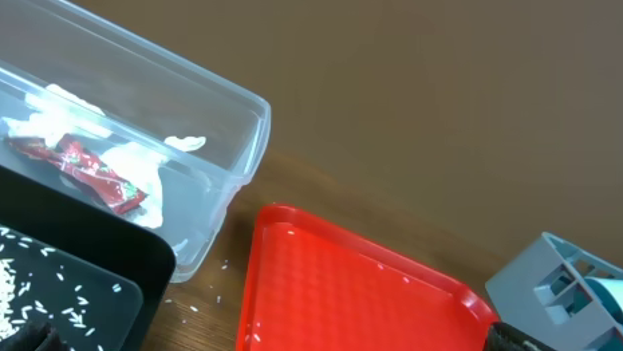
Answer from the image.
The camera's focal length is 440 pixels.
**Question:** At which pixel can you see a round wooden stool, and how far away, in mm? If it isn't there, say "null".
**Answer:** null

